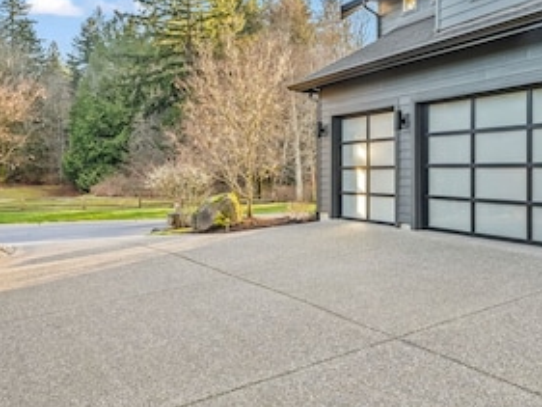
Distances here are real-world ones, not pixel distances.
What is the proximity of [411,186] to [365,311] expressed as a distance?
418 cm

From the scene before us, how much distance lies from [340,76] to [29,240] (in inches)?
272

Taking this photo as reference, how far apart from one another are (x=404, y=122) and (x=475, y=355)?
218 inches

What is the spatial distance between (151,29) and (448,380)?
26.3 meters

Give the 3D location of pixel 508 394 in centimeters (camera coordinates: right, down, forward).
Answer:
(128, 102, 273)

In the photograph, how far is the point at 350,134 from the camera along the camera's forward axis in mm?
9945

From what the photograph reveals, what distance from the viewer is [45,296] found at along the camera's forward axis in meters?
5.91

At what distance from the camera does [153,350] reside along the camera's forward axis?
3.98 metres

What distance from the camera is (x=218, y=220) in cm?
1106

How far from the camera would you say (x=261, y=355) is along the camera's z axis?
366 cm

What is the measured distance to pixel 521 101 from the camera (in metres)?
6.25

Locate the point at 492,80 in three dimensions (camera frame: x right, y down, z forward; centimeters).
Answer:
(302, -168, 652)

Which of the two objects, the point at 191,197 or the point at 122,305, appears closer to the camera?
the point at 122,305

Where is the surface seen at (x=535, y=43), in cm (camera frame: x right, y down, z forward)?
(331, -200, 587)

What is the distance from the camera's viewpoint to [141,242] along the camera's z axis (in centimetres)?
927

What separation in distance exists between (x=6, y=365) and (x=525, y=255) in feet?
16.5

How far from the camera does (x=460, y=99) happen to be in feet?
23.7

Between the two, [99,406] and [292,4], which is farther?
[292,4]

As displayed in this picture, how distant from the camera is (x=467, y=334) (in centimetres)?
364

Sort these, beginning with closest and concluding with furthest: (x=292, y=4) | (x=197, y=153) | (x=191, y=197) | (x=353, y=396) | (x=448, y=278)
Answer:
(x=353, y=396) < (x=448, y=278) < (x=191, y=197) < (x=197, y=153) < (x=292, y=4)

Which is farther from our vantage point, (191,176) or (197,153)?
(197,153)

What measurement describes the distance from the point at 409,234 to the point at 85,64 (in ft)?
117

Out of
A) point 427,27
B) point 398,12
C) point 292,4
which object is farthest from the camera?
point 292,4
